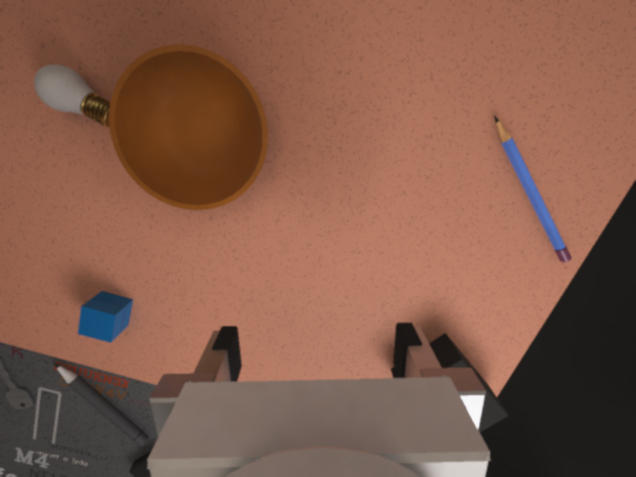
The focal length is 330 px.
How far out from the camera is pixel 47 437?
278mm

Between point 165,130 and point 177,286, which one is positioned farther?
point 177,286

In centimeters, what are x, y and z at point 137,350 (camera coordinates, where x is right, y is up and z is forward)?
(-13.6, -8.4, 25.2)

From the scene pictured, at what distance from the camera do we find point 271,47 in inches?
7.53

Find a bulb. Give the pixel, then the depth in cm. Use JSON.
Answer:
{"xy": [70, 93], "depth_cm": 17.9}

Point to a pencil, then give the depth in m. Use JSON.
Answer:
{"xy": [533, 192], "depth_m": 0.210}

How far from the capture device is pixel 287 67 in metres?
0.194

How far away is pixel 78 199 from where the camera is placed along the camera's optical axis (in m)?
0.217

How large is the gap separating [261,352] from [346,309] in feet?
0.239

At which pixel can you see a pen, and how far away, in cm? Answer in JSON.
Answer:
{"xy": [103, 405], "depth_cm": 25.9}

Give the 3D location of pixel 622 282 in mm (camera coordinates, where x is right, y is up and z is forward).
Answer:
(913, -133, 1002)

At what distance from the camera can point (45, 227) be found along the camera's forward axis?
223mm

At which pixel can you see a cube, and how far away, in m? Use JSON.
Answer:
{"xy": [104, 316], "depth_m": 0.218}

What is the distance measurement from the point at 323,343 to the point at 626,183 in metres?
0.229

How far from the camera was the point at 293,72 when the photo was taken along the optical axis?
0.195 metres

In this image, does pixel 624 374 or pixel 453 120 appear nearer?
pixel 453 120

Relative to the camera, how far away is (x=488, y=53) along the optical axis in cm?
19.3

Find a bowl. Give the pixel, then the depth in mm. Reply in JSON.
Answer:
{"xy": [188, 127], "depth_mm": 200}

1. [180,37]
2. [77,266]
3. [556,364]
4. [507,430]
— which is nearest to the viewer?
[180,37]

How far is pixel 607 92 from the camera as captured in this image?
0.199 metres

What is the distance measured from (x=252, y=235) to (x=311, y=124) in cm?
8.1

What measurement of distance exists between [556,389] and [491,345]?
3.847 feet
